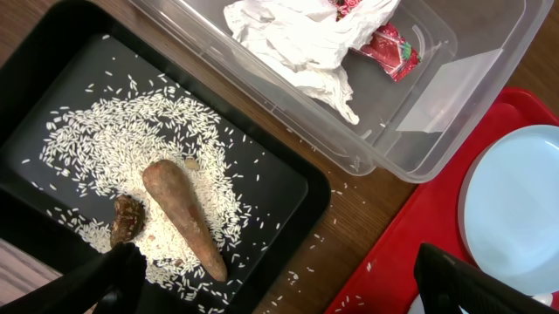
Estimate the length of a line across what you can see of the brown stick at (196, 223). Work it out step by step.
Real size ≈ 10.7 cm
Endpoints: (152, 163), (222, 259)
Size in pixels = √((222 - 152)² + (259 - 163)²) = 119 px
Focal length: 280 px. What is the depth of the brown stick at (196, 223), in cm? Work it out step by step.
Distance from the camera = focal length × real size / size in pixels = 280 × 10.7 / 119 = 25.2 cm
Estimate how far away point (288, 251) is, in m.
0.267
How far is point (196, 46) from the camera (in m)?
0.261
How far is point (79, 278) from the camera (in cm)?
6.8
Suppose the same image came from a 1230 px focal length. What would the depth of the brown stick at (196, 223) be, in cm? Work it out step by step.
Distance from the camera = focal length × real size / size in pixels = 1230 × 10.7 / 119 = 110.6 cm
